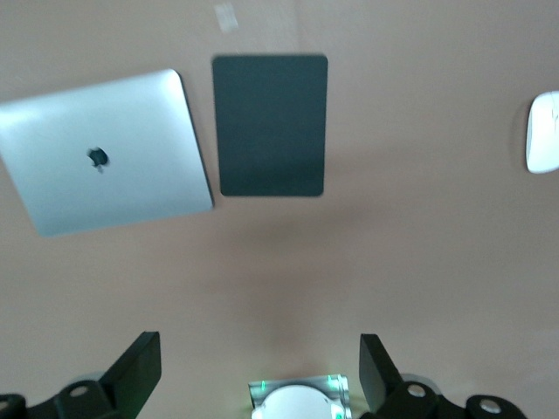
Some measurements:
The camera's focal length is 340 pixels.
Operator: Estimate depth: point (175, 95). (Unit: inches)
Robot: approx. 19.0 inches
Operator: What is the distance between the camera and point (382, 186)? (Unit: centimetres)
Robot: approx. 53.1 centimetres
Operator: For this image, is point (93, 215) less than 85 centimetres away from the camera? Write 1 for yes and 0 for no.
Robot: 1
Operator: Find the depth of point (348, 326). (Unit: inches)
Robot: approx. 24.6 inches
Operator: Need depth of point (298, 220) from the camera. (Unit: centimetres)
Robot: approx. 55.4 centimetres
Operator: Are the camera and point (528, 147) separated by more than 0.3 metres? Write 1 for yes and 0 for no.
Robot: 1
